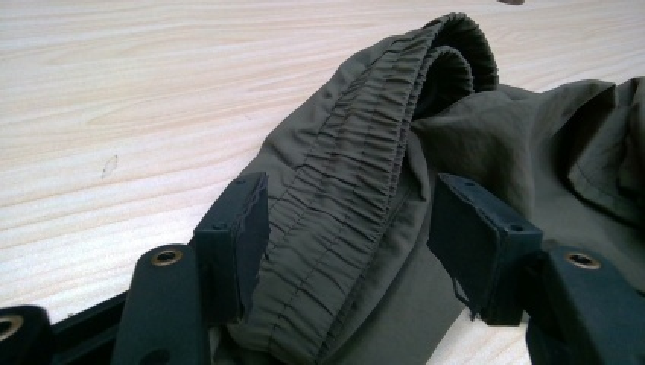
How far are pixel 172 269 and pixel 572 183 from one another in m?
0.250

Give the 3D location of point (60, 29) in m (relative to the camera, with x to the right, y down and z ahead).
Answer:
(-0.200, -0.117, 0.250)

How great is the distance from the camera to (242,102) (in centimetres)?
22.7

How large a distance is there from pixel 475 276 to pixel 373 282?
0.076 metres

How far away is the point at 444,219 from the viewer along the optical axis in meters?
0.093

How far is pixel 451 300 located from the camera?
15.6 cm

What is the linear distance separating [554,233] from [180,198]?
21.5cm

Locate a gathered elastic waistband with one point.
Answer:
[358, 152]

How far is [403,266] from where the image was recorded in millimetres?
164

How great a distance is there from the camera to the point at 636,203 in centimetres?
21.0

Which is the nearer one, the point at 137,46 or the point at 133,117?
the point at 133,117

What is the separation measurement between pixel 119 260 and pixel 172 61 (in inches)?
6.16

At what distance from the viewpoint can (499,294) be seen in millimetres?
72

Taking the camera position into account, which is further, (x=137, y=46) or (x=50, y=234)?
(x=137, y=46)

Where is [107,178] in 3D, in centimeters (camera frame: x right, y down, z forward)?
(-11.7, -0.2, 17.8)

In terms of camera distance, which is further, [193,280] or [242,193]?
[242,193]

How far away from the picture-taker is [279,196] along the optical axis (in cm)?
16.4

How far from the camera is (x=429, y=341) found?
139 mm
